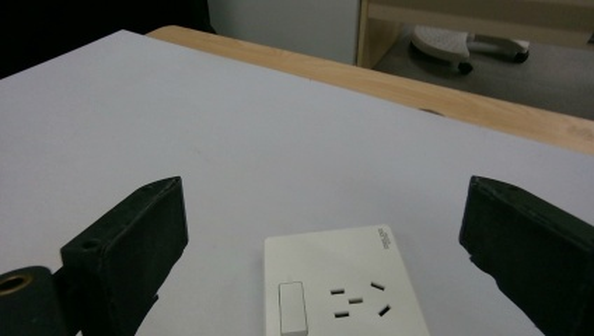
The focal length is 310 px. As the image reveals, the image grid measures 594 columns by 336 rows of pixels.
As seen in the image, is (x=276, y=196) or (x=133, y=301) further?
(x=276, y=196)

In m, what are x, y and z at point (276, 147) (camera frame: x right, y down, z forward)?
(-0.020, -0.020, 0.302)

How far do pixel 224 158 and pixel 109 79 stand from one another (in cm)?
26.2

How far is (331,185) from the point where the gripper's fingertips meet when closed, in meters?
0.152

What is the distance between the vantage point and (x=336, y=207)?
245mm

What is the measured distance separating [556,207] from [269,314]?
14.0 cm

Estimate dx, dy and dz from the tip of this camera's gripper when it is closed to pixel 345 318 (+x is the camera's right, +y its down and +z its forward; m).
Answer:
(0.017, 0.074, 0.050)

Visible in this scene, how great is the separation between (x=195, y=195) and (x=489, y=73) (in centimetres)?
175.2

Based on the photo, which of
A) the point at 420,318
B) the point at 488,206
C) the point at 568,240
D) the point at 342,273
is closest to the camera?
the point at 568,240

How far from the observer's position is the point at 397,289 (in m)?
0.172

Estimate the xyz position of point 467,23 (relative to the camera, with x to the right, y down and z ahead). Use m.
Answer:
(0.671, -0.569, 1.188)

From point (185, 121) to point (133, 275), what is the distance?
0.980ft

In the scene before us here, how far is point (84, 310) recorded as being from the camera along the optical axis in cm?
6.0

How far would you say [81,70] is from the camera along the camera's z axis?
17.75 inches

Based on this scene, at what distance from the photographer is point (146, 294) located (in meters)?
0.073

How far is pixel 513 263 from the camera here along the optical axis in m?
0.077

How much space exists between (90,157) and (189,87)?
0.148 meters

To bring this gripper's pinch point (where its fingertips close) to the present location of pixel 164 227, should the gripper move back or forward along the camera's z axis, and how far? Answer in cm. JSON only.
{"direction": "back", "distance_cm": 3.2}

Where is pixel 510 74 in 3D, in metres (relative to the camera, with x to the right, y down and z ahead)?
(1.079, -0.468, 1.523)

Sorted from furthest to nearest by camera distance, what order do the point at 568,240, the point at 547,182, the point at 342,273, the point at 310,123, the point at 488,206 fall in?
the point at 310,123 > the point at 547,182 > the point at 342,273 > the point at 488,206 > the point at 568,240

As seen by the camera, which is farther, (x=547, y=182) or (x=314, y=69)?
(x=314, y=69)

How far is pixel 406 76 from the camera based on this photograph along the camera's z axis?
157.5 cm

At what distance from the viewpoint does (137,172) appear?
0.941 ft

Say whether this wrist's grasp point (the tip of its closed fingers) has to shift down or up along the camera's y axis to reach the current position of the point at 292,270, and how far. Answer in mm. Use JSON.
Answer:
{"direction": "down", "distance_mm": 56}

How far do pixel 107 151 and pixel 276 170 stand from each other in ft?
0.590

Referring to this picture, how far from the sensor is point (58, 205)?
26.2cm

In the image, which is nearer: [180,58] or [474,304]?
[474,304]
